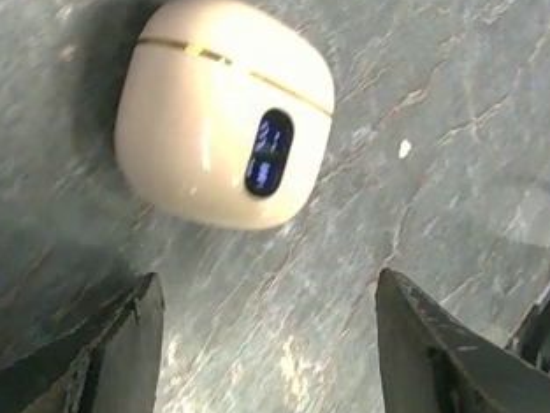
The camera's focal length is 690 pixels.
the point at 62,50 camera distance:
13 cm
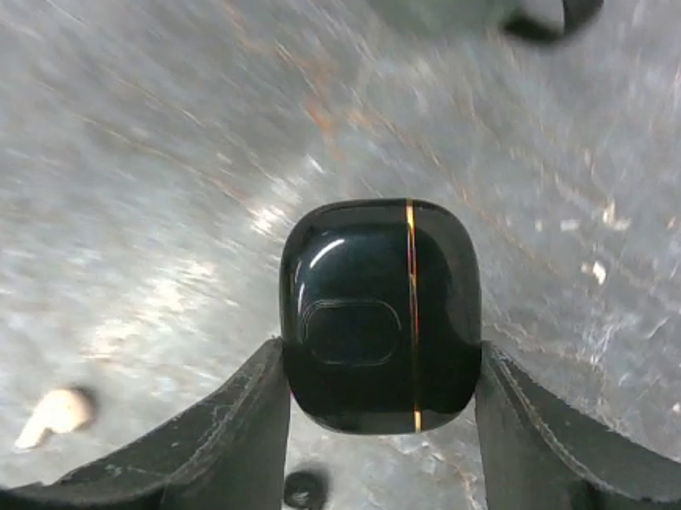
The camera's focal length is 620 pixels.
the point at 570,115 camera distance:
26 cm
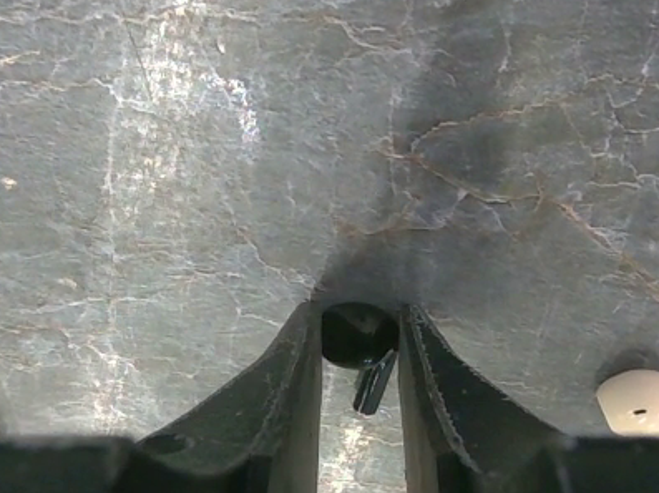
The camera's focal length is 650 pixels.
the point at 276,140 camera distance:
14 cm
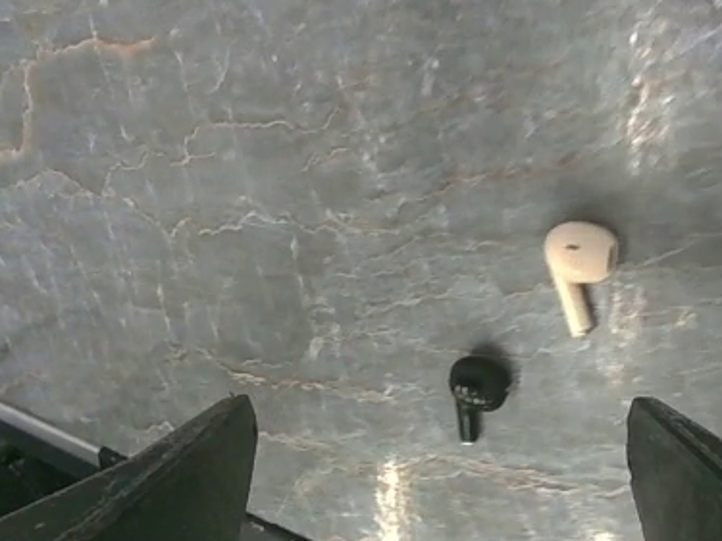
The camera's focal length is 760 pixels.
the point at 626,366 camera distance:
19 cm
